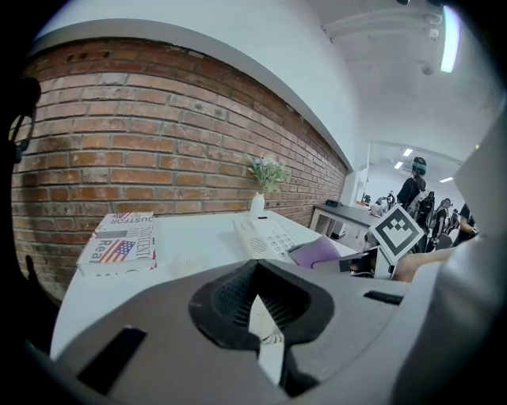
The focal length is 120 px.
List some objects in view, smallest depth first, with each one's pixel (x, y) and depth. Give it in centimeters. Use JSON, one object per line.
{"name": "purple cloth", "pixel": [322, 249], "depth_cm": 20.7}
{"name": "white telephone", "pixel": [262, 238], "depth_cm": 31.2}
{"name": "flower bouquet", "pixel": [268, 172], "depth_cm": 55.2}
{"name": "white flower vase", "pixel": [257, 203], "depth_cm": 55.6}
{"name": "grey desk", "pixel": [356, 217], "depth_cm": 101.8}

